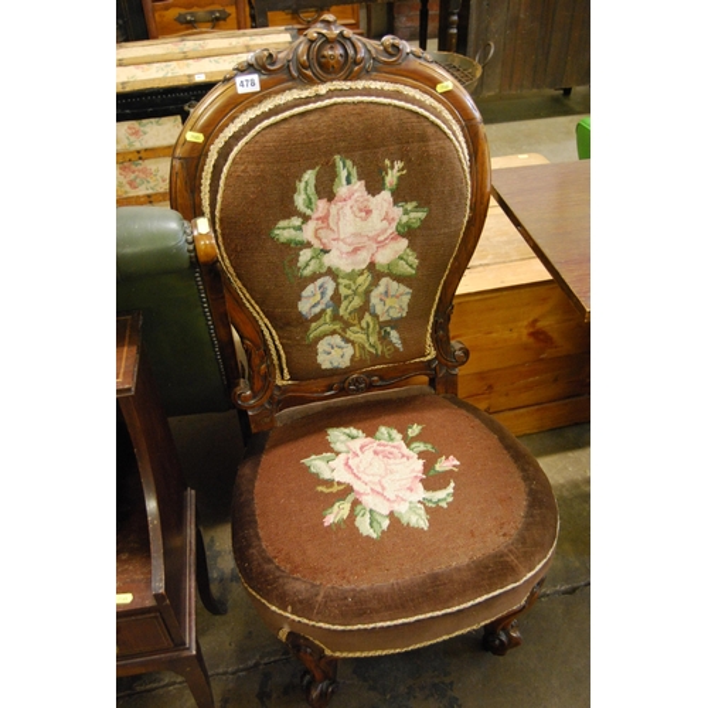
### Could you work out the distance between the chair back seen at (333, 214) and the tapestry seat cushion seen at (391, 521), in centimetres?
Approximately 52.5 cm.

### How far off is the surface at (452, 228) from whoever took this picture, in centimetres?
About 167.5 cm.

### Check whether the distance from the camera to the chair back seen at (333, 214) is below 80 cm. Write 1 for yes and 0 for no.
0

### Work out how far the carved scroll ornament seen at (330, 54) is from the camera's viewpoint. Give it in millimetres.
It's about 1474 mm away.

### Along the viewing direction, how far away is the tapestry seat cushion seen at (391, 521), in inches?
I'd say 63.6 in.

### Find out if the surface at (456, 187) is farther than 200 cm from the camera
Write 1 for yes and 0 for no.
0

